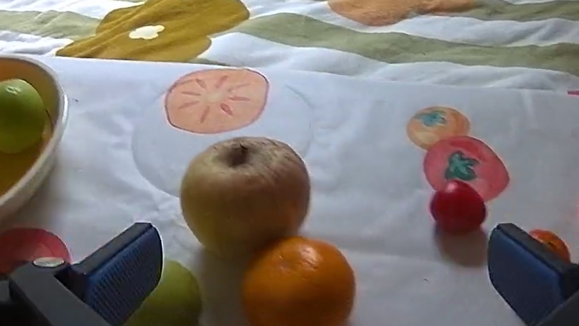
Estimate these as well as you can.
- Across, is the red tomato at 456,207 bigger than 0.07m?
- no
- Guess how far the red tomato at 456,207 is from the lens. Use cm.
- about 32.3cm
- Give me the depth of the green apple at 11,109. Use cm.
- about 35.6cm
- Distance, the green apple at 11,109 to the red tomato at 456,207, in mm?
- about 308mm
